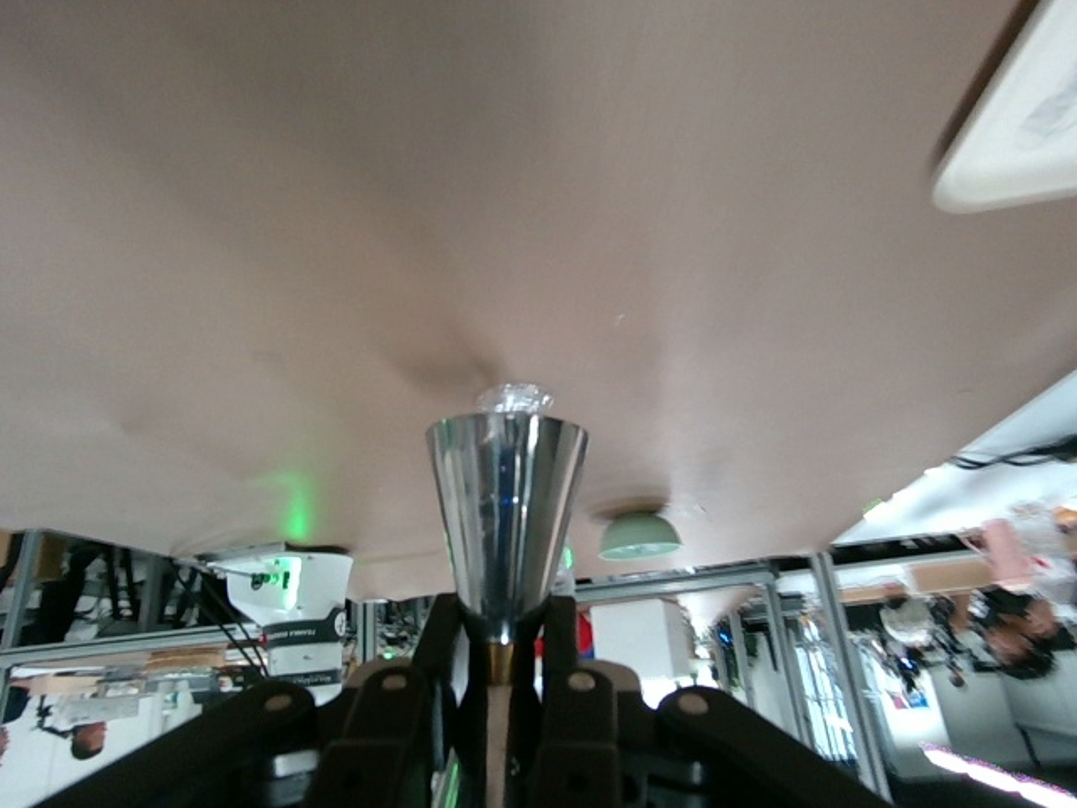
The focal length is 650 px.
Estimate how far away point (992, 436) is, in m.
0.837
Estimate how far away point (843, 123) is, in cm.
30.1
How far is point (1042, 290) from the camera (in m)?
0.471
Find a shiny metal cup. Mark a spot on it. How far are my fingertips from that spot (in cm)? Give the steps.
Where the fingertips would meet: at (502, 657), depth ≈ 16.4 cm
Shiny metal cup: at (507, 467), depth ≈ 14.8 cm
Forward = object depth - fingertip depth = 14.8 - 16.4 = -1.6 cm
Right of the fingertips ≈ 0.2 cm
Down from the fingertips ≈ -5.0 cm
Straight-line distance = √(forward² + right² + down²) = √((-1.6)² + 0.2² + (-5.0)²) = 5.3 cm
